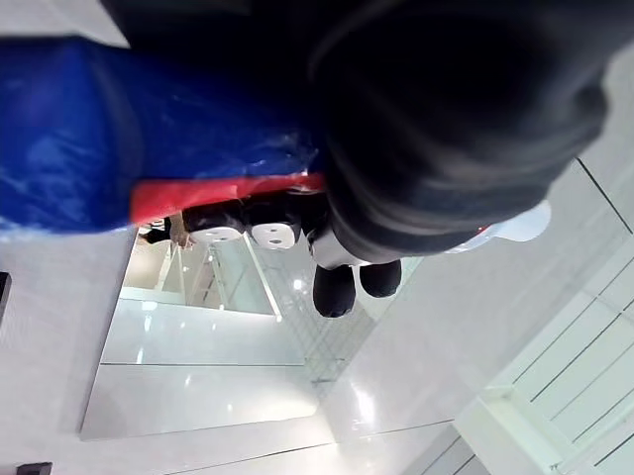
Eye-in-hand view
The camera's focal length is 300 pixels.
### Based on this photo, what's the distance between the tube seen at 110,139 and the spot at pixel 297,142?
0.039 metres.

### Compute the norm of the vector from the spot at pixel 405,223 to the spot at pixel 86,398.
0.756 metres.

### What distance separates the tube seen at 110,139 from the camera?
0.056 metres.

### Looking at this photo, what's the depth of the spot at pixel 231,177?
0.072 metres.

